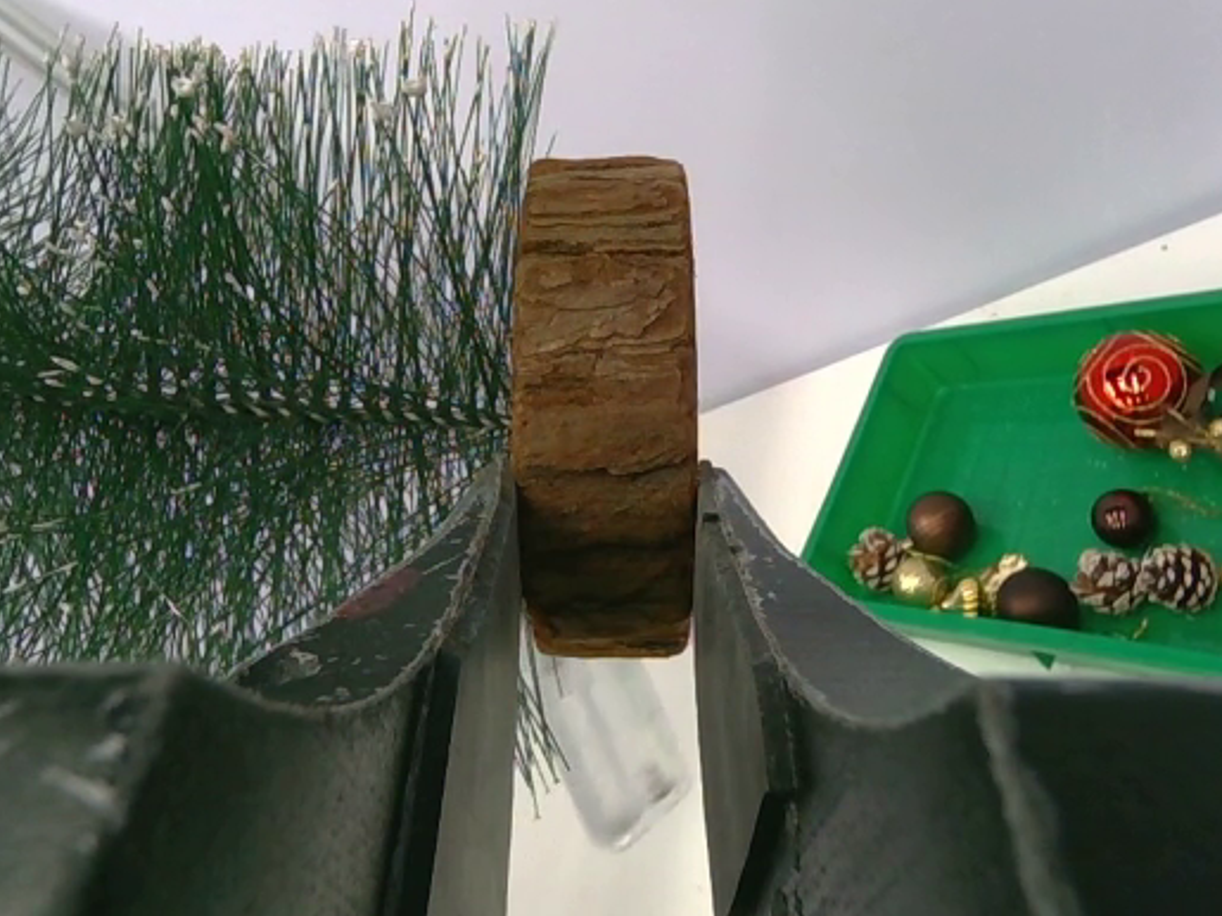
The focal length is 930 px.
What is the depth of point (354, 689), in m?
0.067
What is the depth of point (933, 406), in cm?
77.1
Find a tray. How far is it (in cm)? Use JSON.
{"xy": [969, 414], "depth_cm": 74.0}
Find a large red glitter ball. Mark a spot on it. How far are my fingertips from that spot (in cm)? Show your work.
Where the fingertips would meet: at (617, 488), depth ≈ 14.9 cm
Large red glitter ball: at (1133, 378), depth ≈ 56.9 cm
Forward = object depth - fingertip depth = 56.9 - 14.9 = 42.0 cm
Right of the fingertips ≈ 30.7 cm
Down from the fingertips ≈ -1.0 cm
Total distance = √(forward² + right² + down²) = √(42.0² + 30.7² + (-1.0)²) = 52.0 cm
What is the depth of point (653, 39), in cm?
72.1
